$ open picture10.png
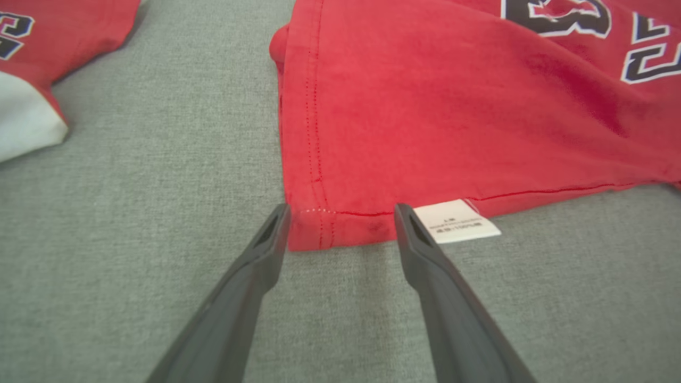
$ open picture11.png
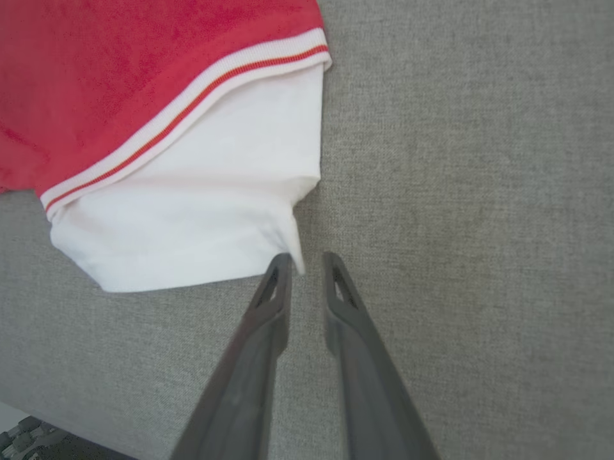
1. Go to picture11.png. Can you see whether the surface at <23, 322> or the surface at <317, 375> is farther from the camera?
The farther one is the surface at <23, 322>.
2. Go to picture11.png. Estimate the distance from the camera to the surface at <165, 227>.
Maybe 14 cm.
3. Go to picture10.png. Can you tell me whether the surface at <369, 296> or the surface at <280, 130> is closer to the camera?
The surface at <369, 296> is in front.
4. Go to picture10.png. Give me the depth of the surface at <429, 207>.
Maybe 12 cm.
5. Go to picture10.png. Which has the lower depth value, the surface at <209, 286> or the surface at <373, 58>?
Closer: the surface at <209, 286>
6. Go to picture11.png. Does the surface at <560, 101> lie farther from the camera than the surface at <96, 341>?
nope
